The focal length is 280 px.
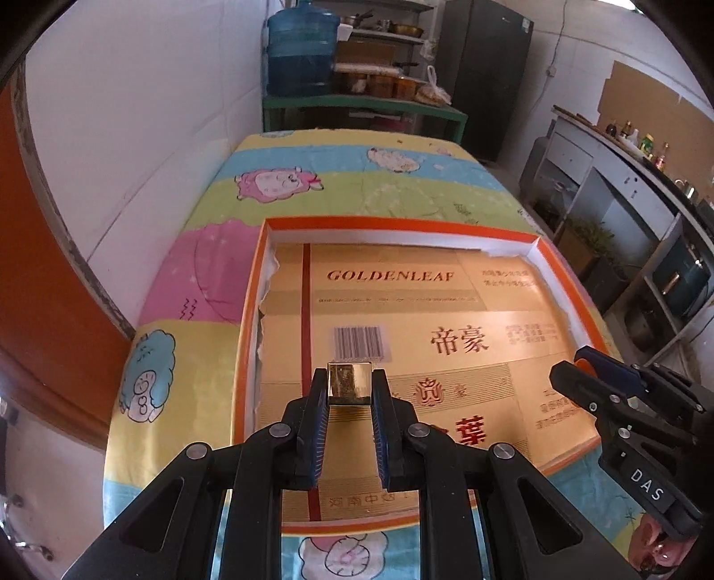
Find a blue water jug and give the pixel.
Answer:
(301,49)

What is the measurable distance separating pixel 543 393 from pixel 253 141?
606 millimetres

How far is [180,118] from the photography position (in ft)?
0.75

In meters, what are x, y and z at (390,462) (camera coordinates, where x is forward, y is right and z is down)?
(0.069, 0.011, 0.045)

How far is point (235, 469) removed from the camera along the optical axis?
0.07m

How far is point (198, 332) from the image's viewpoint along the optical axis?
7.32 inches

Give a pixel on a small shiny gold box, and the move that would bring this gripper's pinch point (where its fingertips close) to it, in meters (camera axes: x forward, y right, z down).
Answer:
(348,384), offset (-0.016, -0.001, -0.001)

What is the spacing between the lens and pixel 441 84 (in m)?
1.54

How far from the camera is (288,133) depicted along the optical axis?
0.49 metres

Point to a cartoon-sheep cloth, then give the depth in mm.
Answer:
(312, 178), 348 mm

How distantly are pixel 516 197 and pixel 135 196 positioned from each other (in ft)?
6.84

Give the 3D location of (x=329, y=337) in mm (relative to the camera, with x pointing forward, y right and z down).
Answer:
(189, -16, 22)

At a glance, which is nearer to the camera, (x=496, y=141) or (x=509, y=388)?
(x=509, y=388)

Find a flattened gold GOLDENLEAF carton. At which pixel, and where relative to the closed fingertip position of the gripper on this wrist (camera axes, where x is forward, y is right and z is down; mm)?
[401, 313], offset (79, 38, -29)

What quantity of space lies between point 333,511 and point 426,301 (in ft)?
0.56

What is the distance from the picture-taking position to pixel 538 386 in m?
0.18

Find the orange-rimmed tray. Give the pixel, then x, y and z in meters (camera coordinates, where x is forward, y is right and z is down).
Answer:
[252, 286], at (0.181, -0.068, -0.013)

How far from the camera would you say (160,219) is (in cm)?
22.8

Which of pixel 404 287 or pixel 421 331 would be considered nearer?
pixel 421 331

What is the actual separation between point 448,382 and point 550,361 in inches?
4.26

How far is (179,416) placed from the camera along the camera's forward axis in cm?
14.4

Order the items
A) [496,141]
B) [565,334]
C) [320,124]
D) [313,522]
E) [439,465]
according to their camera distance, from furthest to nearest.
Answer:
[496,141] → [320,124] → [565,334] → [313,522] → [439,465]
